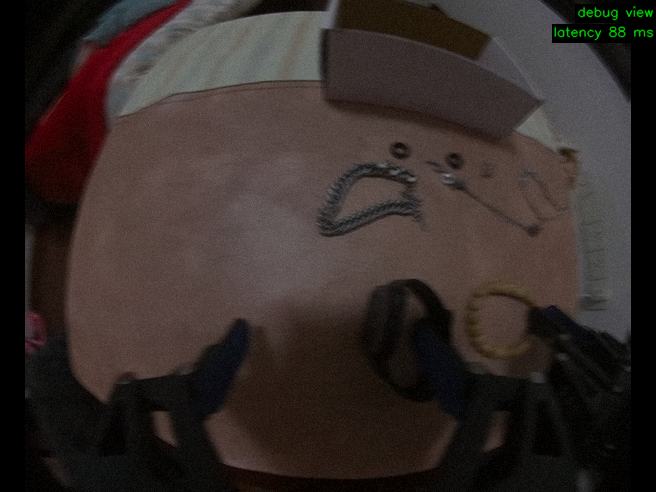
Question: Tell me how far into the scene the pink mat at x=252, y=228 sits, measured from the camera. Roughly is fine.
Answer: ~141 mm

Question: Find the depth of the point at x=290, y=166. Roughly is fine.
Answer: ~149 mm

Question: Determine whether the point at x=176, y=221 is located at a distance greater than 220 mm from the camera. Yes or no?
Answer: no

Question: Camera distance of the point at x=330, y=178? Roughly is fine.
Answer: ~148 mm

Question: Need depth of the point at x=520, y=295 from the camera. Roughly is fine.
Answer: ~138 mm

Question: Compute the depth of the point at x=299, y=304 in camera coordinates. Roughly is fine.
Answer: ~134 mm

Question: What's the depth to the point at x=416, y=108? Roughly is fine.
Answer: ~161 mm

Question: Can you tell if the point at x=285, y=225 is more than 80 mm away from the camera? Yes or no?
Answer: yes

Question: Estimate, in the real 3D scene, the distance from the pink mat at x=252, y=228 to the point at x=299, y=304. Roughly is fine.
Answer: ~56 mm

